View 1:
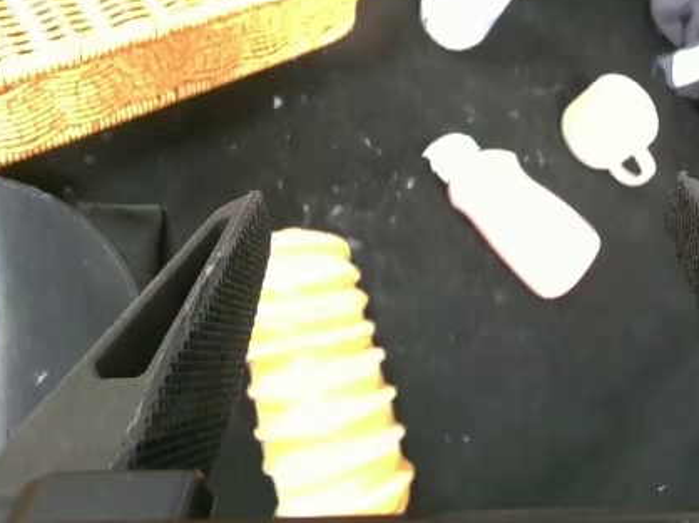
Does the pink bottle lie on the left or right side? right
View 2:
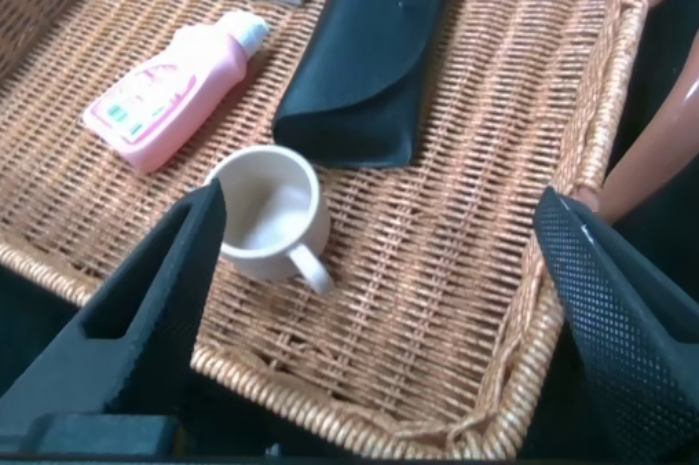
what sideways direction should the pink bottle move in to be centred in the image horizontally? right
